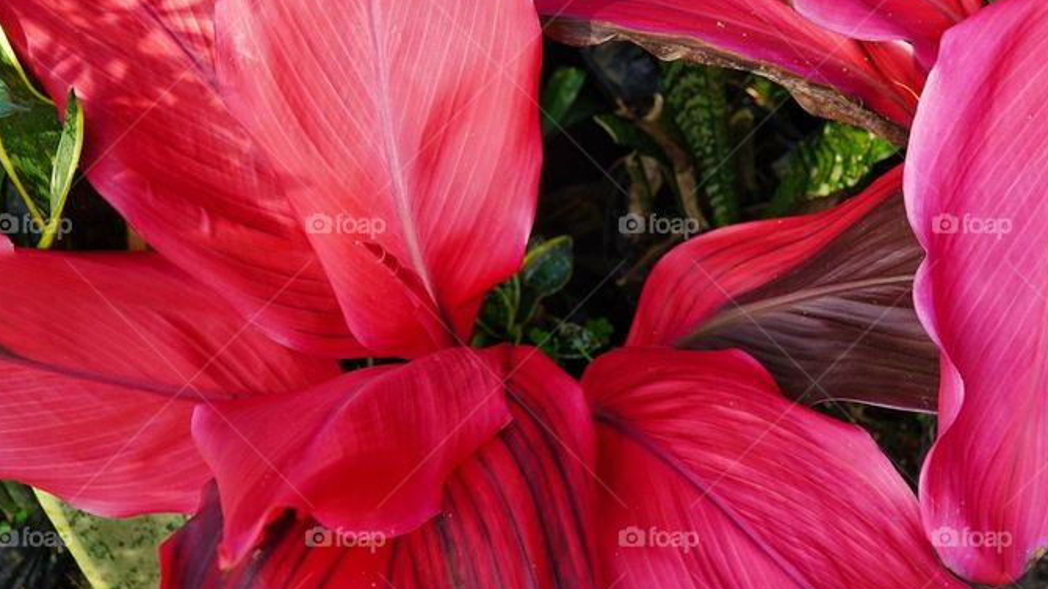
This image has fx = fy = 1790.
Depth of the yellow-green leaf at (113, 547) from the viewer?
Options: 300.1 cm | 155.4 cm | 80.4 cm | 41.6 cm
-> 80.4 cm
